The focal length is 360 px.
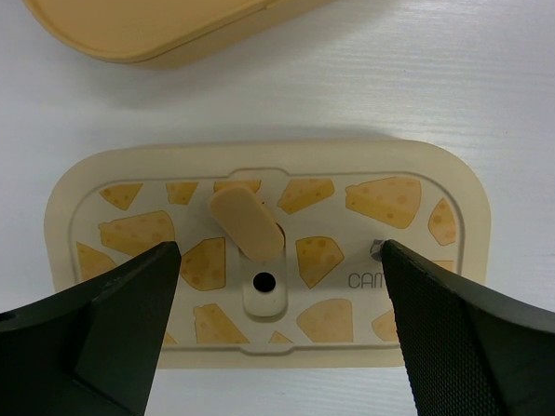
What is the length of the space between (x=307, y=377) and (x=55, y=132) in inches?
7.98

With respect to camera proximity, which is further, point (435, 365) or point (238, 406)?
point (238, 406)

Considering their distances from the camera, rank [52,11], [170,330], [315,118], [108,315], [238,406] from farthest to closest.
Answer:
[238,406] → [315,118] → [170,330] → [52,11] → [108,315]

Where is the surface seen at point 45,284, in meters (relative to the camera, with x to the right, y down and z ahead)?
(-0.140, 0.046, 0.217)

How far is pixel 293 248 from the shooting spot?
0.151 m

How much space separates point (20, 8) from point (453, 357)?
236 mm

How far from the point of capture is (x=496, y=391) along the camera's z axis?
71 mm

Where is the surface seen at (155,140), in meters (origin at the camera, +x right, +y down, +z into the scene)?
(-0.065, -0.036, 0.191)

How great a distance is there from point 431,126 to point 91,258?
0.172m

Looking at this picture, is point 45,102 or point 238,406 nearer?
point 45,102

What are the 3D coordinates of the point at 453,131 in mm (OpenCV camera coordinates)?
(89, -39, 183)

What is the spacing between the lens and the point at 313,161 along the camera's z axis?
0.142 metres

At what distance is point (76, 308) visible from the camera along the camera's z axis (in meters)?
0.080

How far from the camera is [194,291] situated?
15.9 centimetres

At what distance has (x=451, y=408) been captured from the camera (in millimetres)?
91

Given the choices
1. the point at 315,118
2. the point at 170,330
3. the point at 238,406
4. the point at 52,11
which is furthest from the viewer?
the point at 238,406

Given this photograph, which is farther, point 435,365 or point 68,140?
point 68,140

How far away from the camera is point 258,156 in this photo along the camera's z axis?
0.467 feet

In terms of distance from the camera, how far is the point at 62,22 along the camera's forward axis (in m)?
0.134

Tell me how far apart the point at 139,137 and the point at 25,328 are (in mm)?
144

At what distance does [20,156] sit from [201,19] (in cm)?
13.7

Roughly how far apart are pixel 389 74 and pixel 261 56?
0.064 metres

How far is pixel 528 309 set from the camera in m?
0.081
